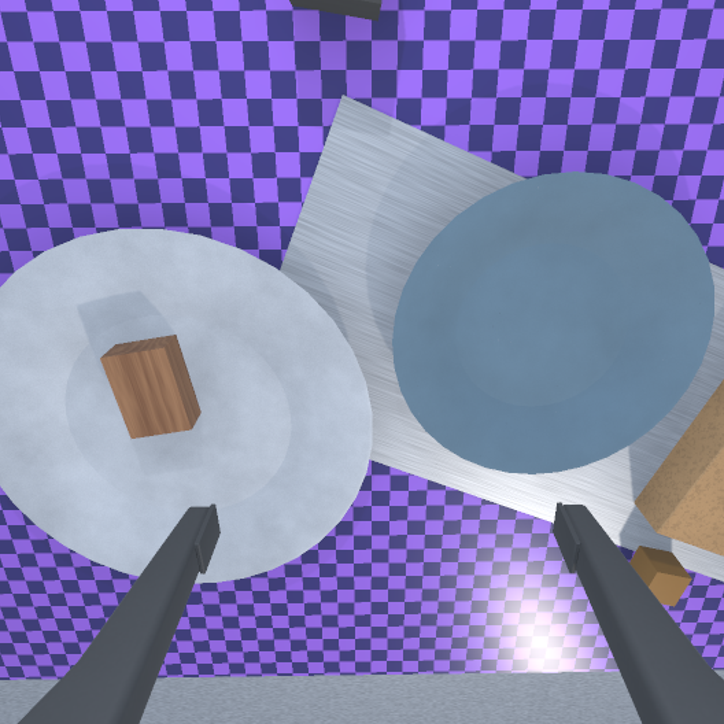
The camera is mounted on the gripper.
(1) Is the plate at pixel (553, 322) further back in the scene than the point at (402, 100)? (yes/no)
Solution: Yes
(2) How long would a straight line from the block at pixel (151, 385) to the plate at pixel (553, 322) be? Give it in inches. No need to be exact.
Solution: 10 in
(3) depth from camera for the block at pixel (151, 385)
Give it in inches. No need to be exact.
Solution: 13 in
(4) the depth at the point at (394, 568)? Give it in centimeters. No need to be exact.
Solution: 44 cm
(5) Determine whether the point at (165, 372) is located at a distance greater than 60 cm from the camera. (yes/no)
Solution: No
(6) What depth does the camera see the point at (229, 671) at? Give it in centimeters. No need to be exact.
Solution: 48 cm
